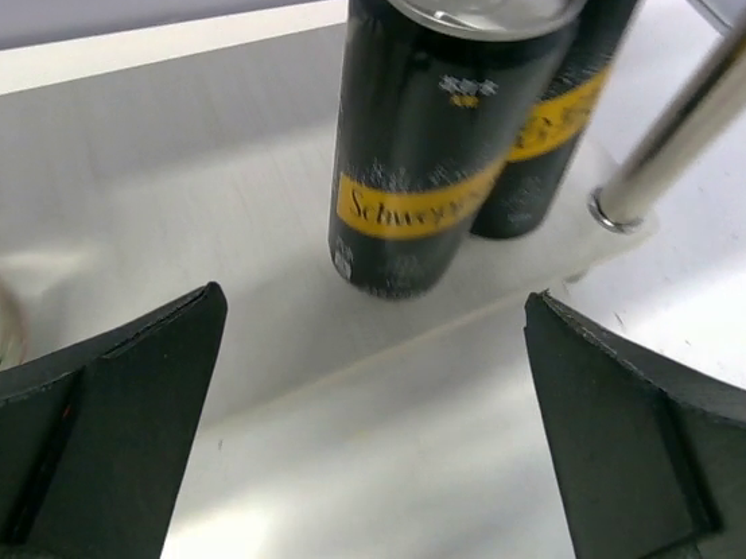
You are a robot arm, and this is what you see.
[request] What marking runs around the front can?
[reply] It has a yellow band with the word Schweppes in dark lettering.
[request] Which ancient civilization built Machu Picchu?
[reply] The Inca
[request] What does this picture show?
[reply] Two dark gripper fingers reach toward a pair of black drink cans standing on a pale metal shelf beside a metal post.
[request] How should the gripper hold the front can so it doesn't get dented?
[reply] Gently around its sides, kept upright
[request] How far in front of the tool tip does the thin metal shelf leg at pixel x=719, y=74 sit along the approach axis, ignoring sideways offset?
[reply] 9.1 cm.
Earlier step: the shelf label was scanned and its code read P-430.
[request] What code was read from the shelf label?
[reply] P-430
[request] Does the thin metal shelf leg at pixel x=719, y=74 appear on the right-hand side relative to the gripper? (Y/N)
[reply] Y.
